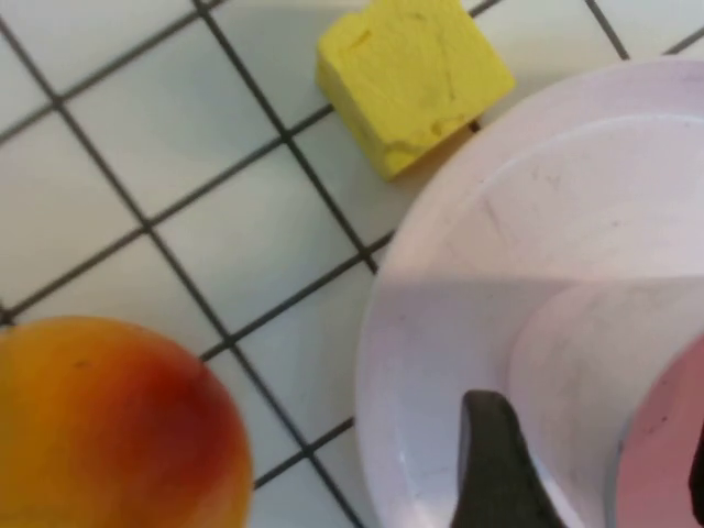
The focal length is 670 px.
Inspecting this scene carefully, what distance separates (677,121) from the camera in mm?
229

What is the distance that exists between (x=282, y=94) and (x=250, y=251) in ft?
0.182

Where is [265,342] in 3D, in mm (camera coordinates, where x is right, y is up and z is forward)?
(-31, -25, 232)

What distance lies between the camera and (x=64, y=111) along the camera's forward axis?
223mm

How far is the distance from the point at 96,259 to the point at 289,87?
0.288 feet

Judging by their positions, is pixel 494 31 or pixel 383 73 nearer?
pixel 383 73

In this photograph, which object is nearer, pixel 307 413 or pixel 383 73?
pixel 383 73

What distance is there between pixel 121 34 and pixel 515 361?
0.169 meters

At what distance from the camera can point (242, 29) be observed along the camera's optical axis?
228 mm

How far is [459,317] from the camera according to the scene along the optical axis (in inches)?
9.00

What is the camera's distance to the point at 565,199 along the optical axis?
23.0 centimetres

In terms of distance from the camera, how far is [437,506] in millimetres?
225

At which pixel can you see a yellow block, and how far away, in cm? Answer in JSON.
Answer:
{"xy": [413, 77], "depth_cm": 20.0}

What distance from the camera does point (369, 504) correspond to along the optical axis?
23.5cm

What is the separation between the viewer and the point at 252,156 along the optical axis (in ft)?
0.759

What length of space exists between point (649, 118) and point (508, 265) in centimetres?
6.8

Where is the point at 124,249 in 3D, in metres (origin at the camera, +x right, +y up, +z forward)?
(-0.078, 0.007, 0.228)
